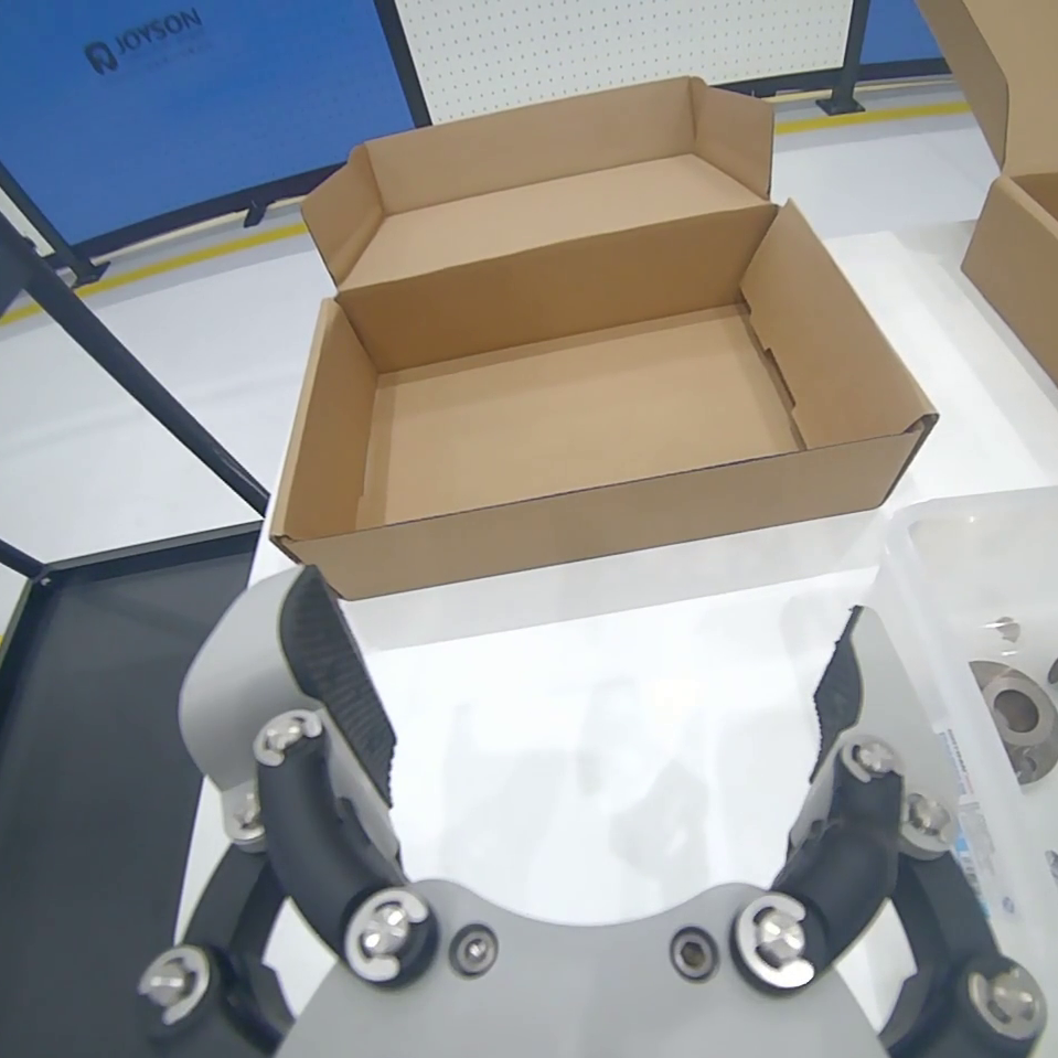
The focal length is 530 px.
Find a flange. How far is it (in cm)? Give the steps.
Position in the image: (1021, 713)
Endpoints: (1003, 664), (1048, 772)
Span in the image = √((1048 − 1003)² + (772 − 664)²) = 117 px
Real span ≈ 4.8 cm
Depth = focal length × real span ÷ span in the image = 530 × 4.8 ÷ 117 = 21.7 cm
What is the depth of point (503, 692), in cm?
27.6
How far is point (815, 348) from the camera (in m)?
0.312
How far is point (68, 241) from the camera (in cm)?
177.3
